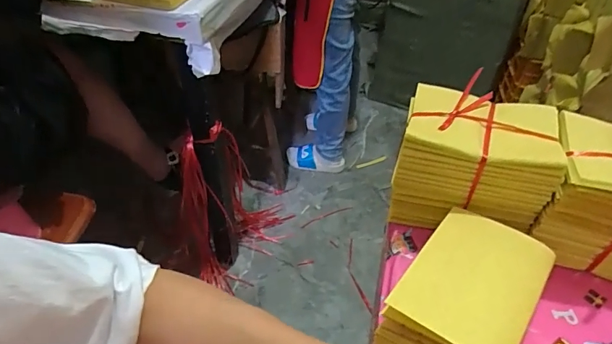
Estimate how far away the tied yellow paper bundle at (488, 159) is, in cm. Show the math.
Endpoints: (393, 168), (567, 167)
True size: about 21.1 cm
Size in pixels = sqrt((567 - 393)^2 + (168 - 167)^2) = 174 px
Focal length: about 430 px
Depth = focal length * true size / size in pixels = 430 * 21.1 / 174 = 52.1 cm
